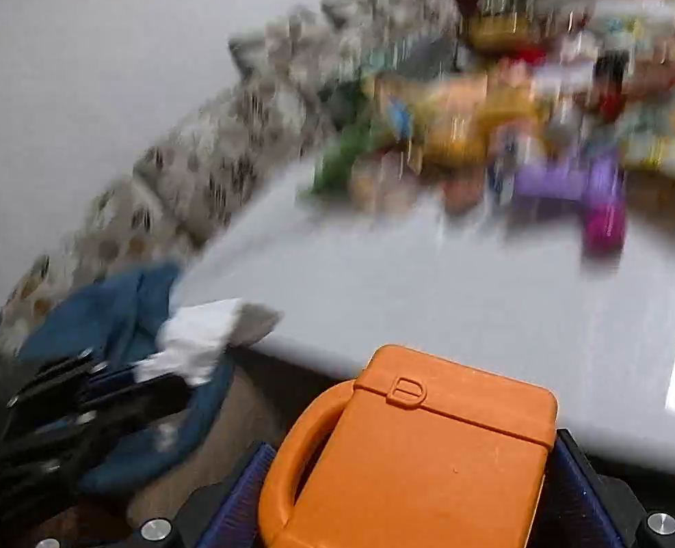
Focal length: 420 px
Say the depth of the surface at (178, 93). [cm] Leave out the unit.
160
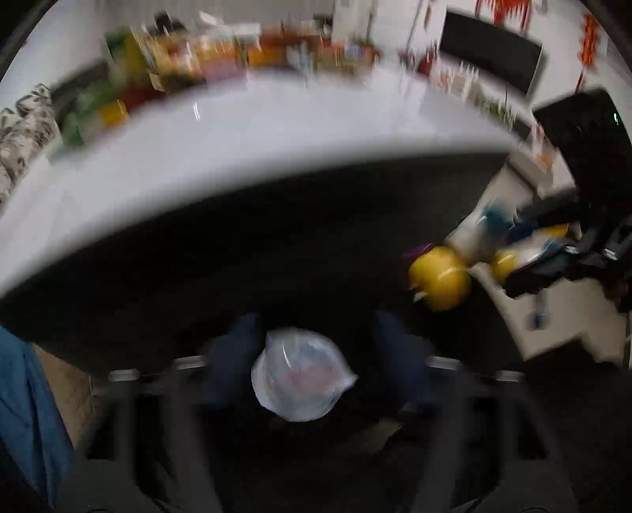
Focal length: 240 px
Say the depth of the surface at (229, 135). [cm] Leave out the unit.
14
